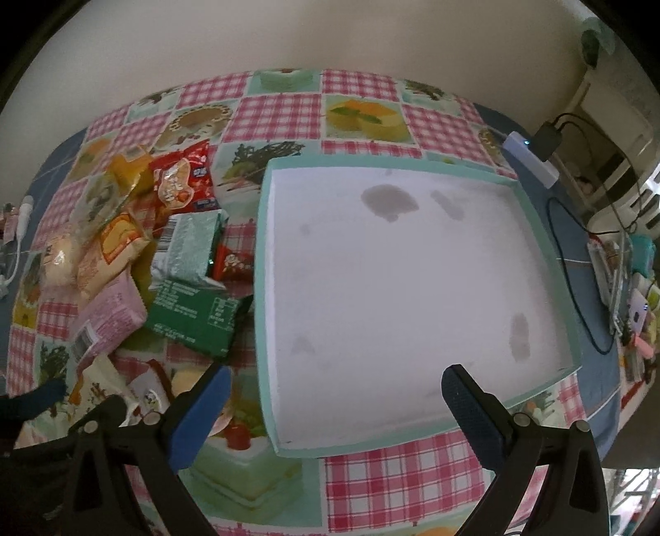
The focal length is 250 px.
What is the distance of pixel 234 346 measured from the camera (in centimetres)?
16.9

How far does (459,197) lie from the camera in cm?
24.1

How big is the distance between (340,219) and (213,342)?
0.141 m

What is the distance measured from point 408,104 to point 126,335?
1.497 ft

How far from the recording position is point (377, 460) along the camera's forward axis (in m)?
0.145

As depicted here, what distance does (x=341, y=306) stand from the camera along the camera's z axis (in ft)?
0.606

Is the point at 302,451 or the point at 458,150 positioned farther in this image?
the point at 458,150

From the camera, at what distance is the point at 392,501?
127 millimetres

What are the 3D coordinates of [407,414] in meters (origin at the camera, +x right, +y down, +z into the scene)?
(0.051, 0.088, 0.160)

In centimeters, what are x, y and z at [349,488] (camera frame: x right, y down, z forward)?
(1.0, 13.3, 13.2)

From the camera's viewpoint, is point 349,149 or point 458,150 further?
point 458,150

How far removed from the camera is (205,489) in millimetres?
121

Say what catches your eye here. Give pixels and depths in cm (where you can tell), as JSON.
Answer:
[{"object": "power strip", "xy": [532, 161], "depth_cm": 28.7}, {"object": "teal-rimmed white tray", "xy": [264, 256]}]

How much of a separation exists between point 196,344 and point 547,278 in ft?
1.118

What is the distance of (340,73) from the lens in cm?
30.7

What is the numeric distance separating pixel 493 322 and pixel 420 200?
13.5 cm

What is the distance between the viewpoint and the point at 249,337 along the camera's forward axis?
0.173 m

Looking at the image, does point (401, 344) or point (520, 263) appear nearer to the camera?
point (401, 344)
